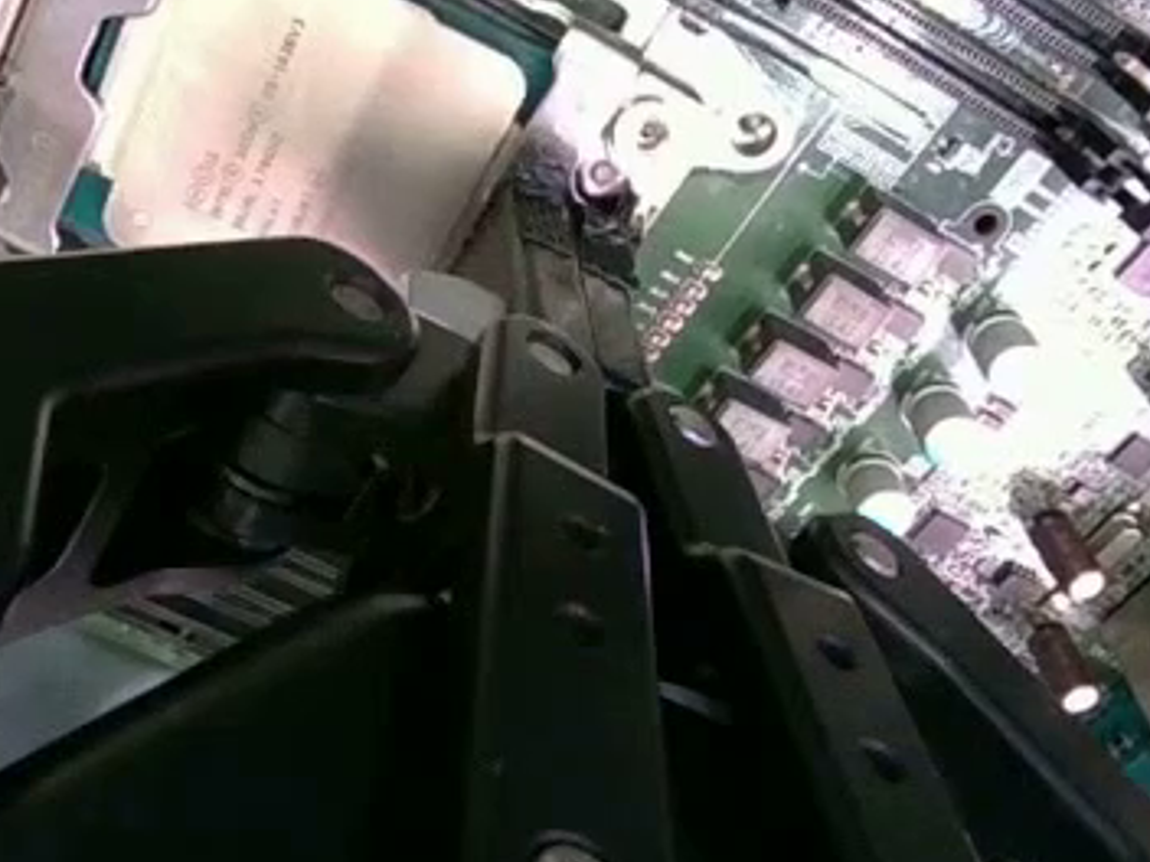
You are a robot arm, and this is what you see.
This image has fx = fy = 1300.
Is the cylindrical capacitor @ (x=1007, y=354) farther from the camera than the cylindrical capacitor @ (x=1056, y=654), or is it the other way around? cylindrical capacitor @ (x=1056, y=654)
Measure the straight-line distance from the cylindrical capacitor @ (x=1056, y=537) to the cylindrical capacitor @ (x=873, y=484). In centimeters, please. 2.9
